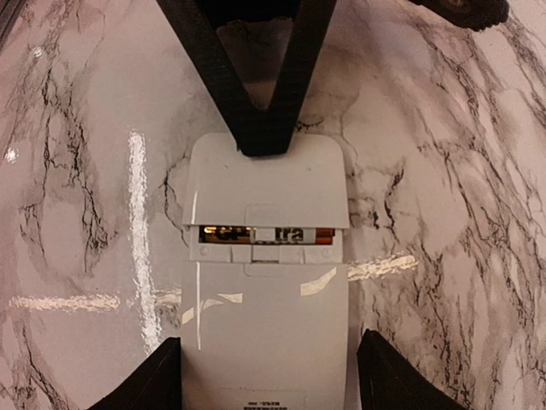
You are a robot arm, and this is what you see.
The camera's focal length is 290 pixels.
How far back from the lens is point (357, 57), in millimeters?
132 millimeters

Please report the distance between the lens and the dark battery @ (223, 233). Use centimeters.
9.5 centimeters

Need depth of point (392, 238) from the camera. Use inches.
4.3 inches

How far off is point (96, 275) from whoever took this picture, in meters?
0.107 meters

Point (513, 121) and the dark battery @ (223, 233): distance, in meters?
0.169 meters

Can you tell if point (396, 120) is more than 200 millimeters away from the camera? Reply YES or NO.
NO

